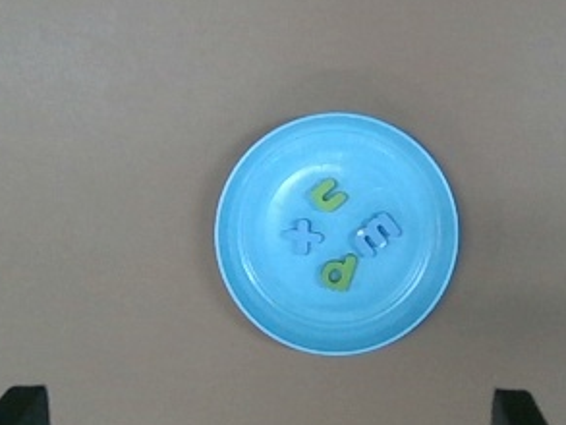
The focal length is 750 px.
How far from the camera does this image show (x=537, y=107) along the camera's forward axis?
0.627 m

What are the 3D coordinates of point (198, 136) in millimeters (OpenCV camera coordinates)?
(-71, -65, 634)

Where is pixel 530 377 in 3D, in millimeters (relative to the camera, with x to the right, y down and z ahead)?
(215, 142, 653)

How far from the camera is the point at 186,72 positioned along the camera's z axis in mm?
629

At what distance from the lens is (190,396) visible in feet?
2.161

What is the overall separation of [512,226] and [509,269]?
1.45 inches

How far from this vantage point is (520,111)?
2.059 feet

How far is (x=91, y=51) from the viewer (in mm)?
628

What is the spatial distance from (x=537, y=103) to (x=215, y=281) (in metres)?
0.315

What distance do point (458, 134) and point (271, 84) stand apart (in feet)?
0.542

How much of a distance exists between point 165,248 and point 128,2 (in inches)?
8.24

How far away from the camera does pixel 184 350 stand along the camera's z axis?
25.77 inches

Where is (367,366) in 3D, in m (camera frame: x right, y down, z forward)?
(0.073, 0.131, 0.653)

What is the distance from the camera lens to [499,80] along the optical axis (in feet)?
2.051

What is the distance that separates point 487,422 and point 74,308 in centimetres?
36.8

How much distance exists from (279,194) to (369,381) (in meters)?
0.180

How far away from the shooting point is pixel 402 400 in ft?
2.152

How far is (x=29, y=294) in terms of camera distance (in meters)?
0.652
